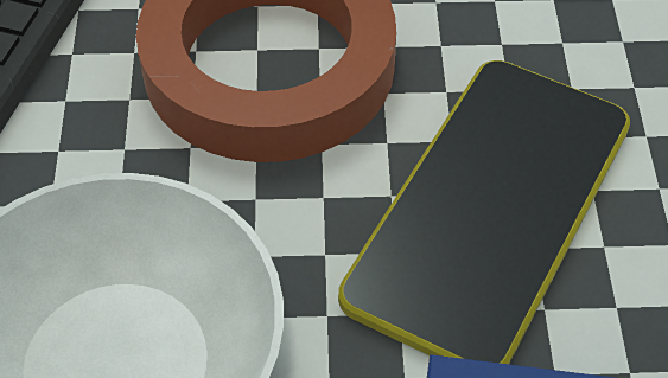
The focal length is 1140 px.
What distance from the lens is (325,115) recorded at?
477mm

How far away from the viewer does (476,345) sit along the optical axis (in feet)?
1.414

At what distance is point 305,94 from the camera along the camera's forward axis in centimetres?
48.4

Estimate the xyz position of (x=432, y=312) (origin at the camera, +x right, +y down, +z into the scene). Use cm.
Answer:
(3.8, 4.8, 43.9)

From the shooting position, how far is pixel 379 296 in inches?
17.46

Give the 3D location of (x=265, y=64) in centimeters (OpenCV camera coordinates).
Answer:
(-3.2, -5.7, 52.6)

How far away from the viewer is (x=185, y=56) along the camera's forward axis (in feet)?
1.630

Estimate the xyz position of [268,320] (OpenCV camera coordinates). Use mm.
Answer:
(-23, 47, 412)

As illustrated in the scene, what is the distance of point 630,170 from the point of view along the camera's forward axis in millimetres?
490

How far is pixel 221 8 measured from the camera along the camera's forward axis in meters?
0.540

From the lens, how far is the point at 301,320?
0.447m

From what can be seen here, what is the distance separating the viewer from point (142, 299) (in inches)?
17.64
